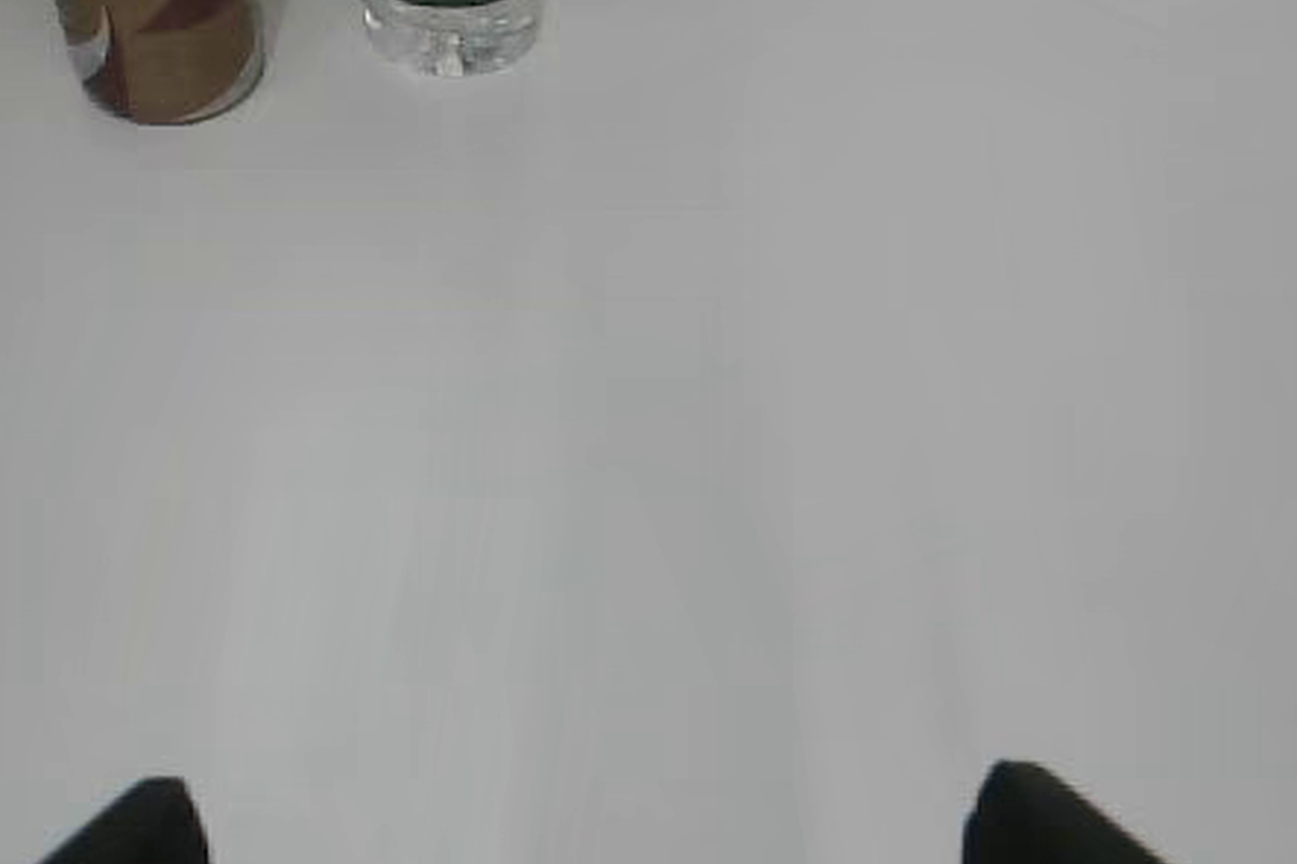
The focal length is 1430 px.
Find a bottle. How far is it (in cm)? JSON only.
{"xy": [452, 1], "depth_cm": 35.4}
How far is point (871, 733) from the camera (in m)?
0.265
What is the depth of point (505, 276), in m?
0.334
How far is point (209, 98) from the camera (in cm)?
35.8
